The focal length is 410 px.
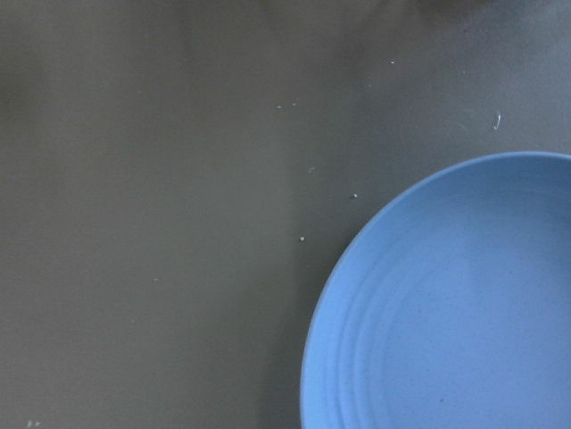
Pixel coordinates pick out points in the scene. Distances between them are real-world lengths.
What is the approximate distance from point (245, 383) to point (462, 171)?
0.158 metres

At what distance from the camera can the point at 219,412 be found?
8.60 inches

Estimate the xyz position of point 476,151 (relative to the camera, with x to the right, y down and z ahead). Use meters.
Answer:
(0.109, -0.037, 0.236)

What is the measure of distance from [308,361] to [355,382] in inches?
1.35

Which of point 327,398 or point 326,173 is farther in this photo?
point 326,173

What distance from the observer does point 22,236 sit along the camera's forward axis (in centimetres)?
22.0

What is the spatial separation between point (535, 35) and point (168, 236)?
241mm

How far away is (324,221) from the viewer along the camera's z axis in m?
0.229

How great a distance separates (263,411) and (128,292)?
9.5 cm

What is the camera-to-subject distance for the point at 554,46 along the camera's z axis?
242mm

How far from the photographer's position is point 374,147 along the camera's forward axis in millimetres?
233

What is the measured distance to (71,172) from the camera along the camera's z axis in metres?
0.223

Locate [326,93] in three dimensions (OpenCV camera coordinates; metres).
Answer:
(0.023, -0.069, 0.233)

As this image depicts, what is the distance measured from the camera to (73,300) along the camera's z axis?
0.717 feet

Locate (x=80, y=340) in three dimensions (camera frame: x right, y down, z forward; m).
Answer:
(-0.108, 0.065, 0.217)

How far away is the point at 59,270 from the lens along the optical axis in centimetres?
21.9

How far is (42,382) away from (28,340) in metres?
0.022

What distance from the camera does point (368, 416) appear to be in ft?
0.709

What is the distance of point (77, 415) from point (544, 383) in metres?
0.249
